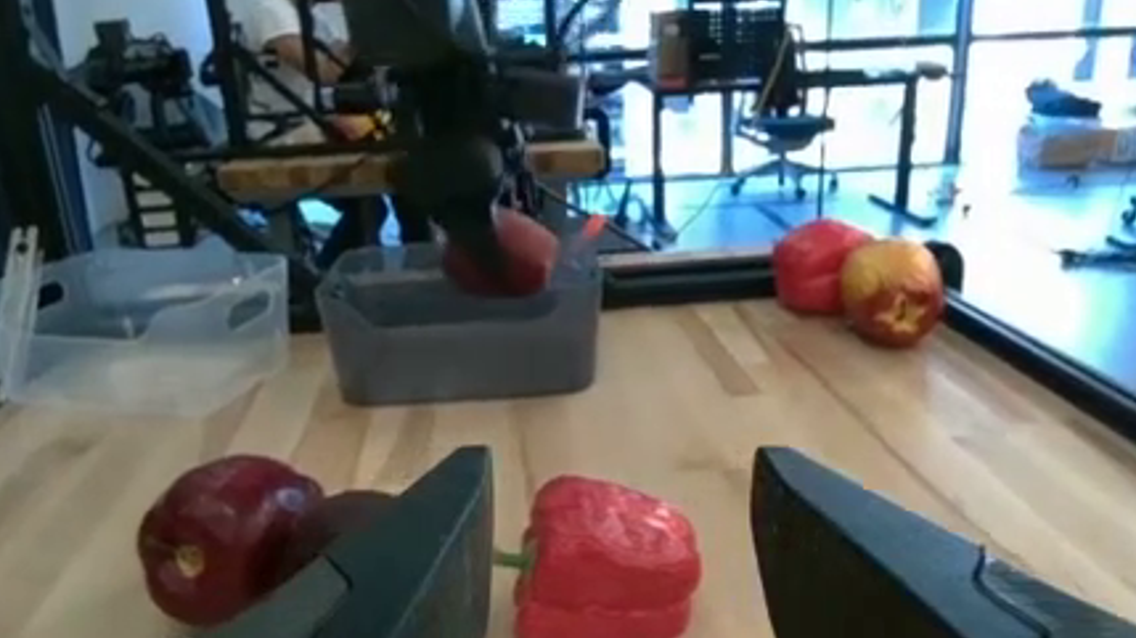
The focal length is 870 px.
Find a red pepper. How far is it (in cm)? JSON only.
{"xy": [605, 570], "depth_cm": 33.1}
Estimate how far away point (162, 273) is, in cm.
70.1
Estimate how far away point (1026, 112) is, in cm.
401.1
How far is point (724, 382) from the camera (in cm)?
60.9
